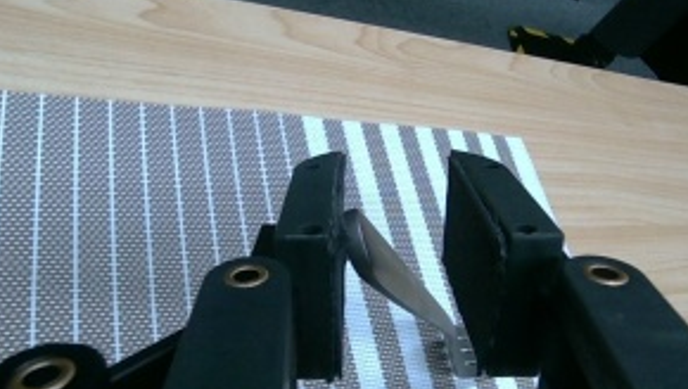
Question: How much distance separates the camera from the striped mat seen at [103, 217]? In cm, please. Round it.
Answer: 20 centimeters

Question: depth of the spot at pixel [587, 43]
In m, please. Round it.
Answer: 1.53 meters

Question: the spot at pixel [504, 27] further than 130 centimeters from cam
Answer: yep

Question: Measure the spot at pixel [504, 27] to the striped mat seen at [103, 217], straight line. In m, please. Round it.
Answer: 1.70 meters

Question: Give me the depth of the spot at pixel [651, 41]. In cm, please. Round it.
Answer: 144 centimeters

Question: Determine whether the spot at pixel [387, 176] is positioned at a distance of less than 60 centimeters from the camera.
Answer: yep

